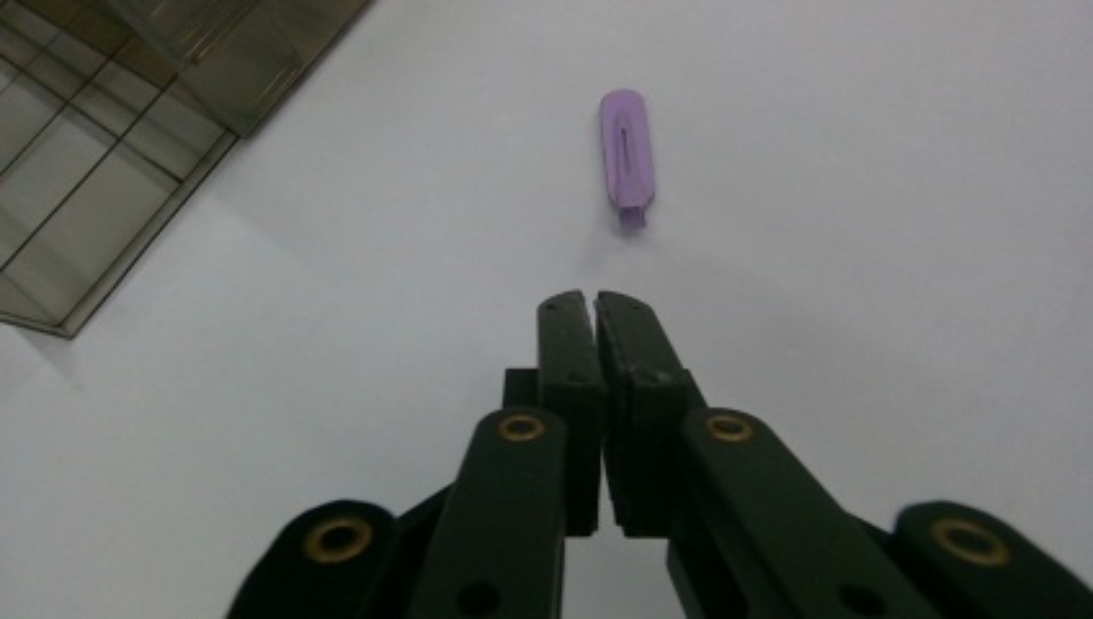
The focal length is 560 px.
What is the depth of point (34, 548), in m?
0.167
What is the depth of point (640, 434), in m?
0.077
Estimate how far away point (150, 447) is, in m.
0.172
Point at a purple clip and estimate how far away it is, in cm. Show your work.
Position in the image: (625, 125)
Edges: (604, 162), (650, 157)
Span in the image = √((650 - 604)² + (162 - 157)²) = 46 px
True span ≈ 1.5 cm
Distance from the camera = focal length · true span / span in the image = 560 · 1.5 / 46 = 18.3 cm
